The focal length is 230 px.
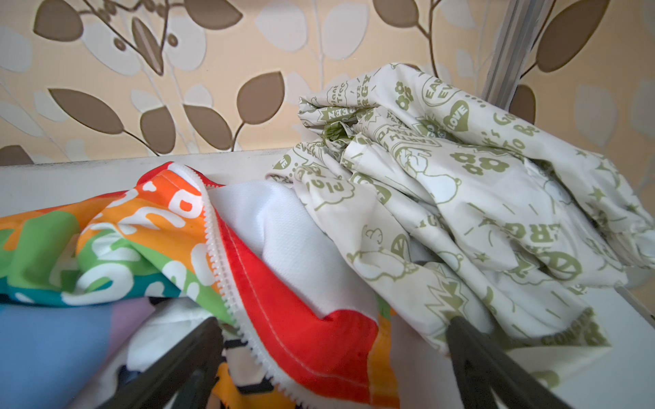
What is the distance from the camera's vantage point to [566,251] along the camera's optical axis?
131 millimetres

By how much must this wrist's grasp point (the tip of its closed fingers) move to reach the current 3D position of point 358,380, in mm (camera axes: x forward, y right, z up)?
(26, 14, -39)

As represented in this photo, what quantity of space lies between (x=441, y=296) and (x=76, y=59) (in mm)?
634

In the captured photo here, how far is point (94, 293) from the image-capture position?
0.106 meters

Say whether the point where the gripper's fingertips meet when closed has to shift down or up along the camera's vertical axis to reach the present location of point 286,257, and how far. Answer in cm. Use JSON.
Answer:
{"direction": "up", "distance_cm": 1.8}

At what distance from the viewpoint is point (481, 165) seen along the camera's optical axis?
159mm

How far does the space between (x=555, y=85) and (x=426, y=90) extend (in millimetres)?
252

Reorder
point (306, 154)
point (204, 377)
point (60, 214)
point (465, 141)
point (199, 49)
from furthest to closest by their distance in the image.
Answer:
point (199, 49), point (306, 154), point (465, 141), point (60, 214), point (204, 377)

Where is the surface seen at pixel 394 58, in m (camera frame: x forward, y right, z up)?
(0.404, 0.106, 0.231)

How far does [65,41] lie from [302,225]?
550mm

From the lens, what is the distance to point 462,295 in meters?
0.151

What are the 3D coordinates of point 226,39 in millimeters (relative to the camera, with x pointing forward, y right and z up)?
(385, -181, 250)

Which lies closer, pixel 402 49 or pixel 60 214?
pixel 60 214

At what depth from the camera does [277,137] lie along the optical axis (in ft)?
1.576

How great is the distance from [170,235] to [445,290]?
152 millimetres

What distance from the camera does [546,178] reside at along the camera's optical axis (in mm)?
164

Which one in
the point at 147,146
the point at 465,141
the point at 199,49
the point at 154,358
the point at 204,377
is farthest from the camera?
the point at 147,146

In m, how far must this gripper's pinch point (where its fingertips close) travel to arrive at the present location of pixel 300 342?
0.024

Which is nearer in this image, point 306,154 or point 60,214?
point 60,214

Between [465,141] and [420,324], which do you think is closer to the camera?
[420,324]

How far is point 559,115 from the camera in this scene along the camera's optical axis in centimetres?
32.4

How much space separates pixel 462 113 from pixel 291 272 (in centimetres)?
18.9

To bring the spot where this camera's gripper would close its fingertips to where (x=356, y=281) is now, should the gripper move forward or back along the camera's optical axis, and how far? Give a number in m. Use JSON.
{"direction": "forward", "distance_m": 0.041}

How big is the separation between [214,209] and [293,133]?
13.73 inches

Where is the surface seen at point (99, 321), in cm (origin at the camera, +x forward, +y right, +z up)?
(10.2, -10.4, -5.1)

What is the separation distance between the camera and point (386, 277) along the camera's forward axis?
3.99 inches

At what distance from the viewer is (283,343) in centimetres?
10.7
